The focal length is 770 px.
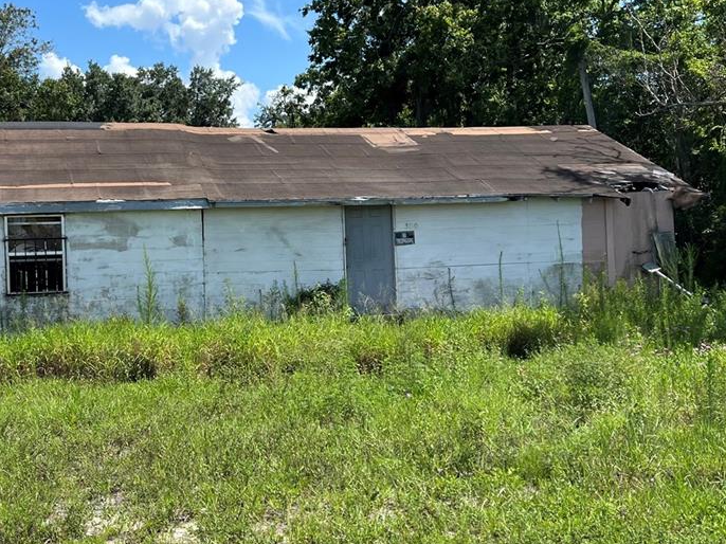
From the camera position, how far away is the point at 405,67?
27.8 metres

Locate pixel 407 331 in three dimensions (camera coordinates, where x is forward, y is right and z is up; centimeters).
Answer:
(1072, 61, -83)

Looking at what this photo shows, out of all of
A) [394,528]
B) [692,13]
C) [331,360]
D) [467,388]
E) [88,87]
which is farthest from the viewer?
[88,87]

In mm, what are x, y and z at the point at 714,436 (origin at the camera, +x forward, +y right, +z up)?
(6281, 2774, -1309)

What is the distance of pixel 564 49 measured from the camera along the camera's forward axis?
89.7 feet

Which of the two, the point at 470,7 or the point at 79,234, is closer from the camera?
the point at 79,234

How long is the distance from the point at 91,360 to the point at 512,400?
5328mm

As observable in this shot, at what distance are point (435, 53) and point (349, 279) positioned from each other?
15.0m

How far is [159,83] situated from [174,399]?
133 ft

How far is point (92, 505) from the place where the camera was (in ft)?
17.0

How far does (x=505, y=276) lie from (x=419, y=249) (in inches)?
71.1

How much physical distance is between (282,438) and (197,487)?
118 cm

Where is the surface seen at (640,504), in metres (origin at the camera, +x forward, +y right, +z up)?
(5.01, 1.77, -1.49)

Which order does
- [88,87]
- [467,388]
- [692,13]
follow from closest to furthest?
[467,388]
[692,13]
[88,87]

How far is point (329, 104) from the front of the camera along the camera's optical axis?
29090 millimetres

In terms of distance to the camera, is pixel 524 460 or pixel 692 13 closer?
pixel 524 460

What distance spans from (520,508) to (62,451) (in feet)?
12.2

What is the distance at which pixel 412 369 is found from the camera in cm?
886

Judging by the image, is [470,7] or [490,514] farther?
[470,7]

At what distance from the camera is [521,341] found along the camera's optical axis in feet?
36.6

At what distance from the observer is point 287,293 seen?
13.8 metres

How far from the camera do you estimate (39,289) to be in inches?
496

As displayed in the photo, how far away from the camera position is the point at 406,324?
11520 millimetres
